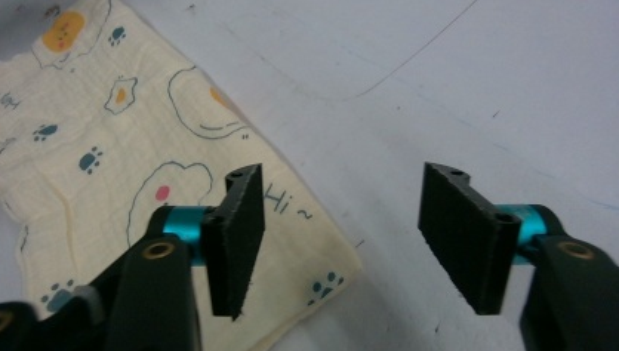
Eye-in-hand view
The spot at column 427, row 208 lies at roughly 9.7cm from the camera.
The estimated depth of the spot at column 483, row 25 from the camera is 17.4cm.
The z-distance from the camera to the spot at column 523, row 166 is 13.6cm.
The distance separating the spot at column 520, row 285 and the spot at column 25, row 285 is roughly 23.0cm.
